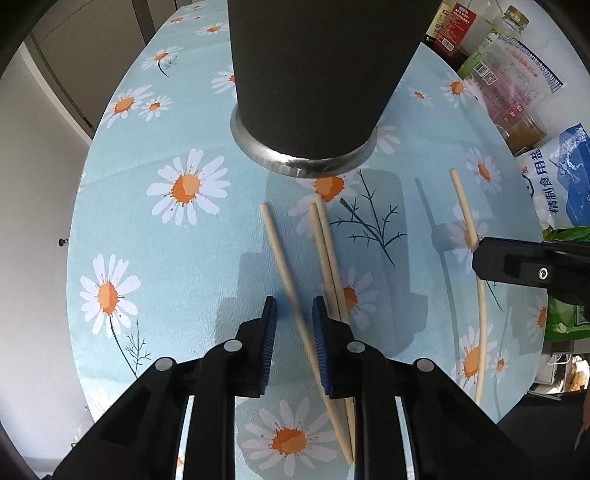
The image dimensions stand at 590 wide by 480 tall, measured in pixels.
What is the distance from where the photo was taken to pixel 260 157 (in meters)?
0.149

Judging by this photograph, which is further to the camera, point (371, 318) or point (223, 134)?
point (223, 134)

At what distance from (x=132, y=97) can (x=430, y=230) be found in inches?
12.81

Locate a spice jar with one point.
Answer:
[523,129]

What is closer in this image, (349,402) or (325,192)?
(349,402)

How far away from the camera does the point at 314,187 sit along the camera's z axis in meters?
0.152

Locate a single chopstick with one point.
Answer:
(277, 251)

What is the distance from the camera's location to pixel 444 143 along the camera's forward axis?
0.596 feet

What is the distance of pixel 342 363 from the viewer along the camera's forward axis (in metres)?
0.074

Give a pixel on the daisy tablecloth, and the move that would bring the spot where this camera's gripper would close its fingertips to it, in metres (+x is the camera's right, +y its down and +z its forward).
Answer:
(155, 236), offset (-0.095, -0.042, 0.002)

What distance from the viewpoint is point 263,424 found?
111 mm

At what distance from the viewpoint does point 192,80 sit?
0.173 meters

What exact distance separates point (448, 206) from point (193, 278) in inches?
7.99

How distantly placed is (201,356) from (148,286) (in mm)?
57

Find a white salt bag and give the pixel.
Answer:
(564,184)

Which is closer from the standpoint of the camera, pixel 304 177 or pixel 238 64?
pixel 238 64

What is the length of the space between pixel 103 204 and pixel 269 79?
0.158 m

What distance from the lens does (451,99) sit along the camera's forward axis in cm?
20.9

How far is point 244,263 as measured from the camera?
5.32 inches

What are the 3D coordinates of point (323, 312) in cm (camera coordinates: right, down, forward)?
(1.3, 3.1, 10.4)

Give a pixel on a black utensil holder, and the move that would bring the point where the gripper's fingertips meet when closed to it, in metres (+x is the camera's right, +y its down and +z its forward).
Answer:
(313, 74), offset (0.008, -0.112, -0.050)

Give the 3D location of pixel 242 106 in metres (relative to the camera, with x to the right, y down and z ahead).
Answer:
(-0.037, -0.095, 0.130)
